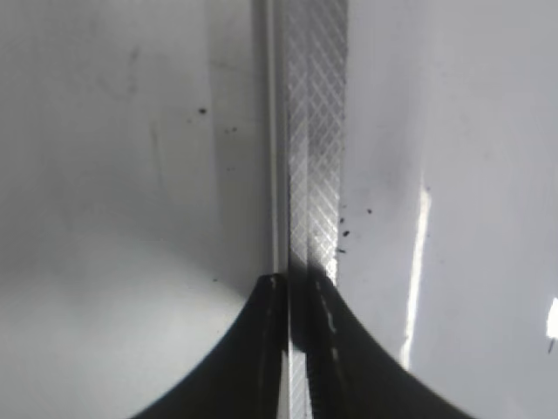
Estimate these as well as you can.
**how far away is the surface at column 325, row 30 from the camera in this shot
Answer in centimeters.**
The surface at column 325, row 30 is at a depth of 10.1 cm.

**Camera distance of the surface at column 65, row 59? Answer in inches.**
In camera coordinates, the surface at column 65, row 59 has a depth of 3.8 in.

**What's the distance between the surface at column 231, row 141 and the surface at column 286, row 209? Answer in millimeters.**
Between the surface at column 231, row 141 and the surface at column 286, row 209, the distance is 23 mm.

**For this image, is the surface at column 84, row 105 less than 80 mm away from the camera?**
No

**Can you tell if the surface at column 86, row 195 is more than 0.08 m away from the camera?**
Yes

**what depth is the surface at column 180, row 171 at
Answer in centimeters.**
From the lens, the surface at column 180, row 171 is about 10.9 cm away.

